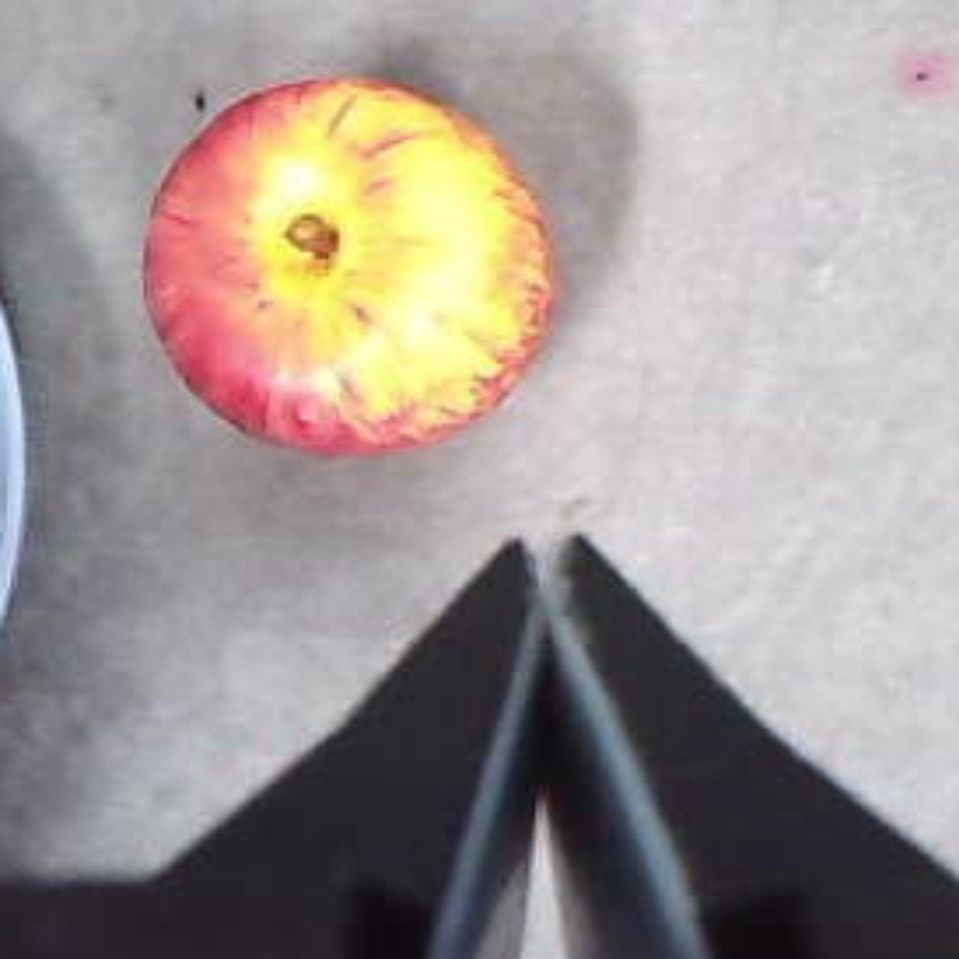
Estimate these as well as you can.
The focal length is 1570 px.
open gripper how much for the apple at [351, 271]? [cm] 7.5 centimetres
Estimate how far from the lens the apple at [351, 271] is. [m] 0.285 metres
